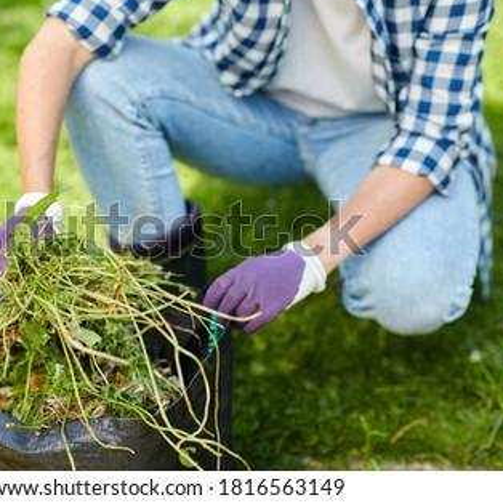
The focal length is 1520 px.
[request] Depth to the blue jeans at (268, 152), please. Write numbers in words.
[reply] Two hundred forty-five centimetres
